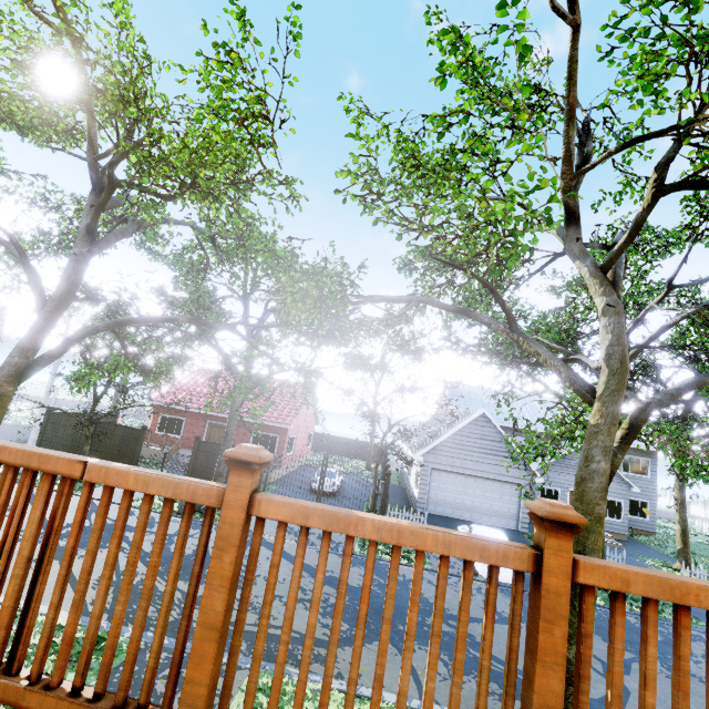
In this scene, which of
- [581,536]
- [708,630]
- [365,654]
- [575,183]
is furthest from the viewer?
[365,654]

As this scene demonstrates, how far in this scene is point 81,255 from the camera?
8680 mm

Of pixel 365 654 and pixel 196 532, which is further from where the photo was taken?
pixel 196 532

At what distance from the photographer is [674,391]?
6090mm

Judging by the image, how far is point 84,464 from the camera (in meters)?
1.34

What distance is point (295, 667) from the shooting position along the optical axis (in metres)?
7.42

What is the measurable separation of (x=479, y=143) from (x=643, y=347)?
14370mm

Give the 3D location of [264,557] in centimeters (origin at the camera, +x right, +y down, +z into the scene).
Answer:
(-312, 703, 1227)

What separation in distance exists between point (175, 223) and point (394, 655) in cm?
1359

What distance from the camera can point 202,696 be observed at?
116 cm

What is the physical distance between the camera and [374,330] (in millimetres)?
11469

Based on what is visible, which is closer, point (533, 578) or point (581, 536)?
point (533, 578)

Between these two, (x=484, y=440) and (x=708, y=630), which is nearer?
(x=708, y=630)

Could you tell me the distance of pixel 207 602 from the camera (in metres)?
1.21

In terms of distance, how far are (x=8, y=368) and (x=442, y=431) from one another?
1971cm

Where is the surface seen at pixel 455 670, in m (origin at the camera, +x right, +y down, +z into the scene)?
(0.33, 1.02, 1.14)

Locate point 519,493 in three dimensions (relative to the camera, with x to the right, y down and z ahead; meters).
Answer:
(9.07, 7.67, 19.55)

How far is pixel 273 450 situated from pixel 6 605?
24382 millimetres

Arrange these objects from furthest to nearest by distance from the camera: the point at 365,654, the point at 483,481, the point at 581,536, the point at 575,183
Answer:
the point at 483,481 > the point at 365,654 > the point at 575,183 > the point at 581,536

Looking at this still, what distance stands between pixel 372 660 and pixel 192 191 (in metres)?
12.0

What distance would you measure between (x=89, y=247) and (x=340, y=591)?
10734 millimetres

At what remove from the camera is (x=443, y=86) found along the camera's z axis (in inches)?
155

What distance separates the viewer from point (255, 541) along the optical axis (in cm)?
126
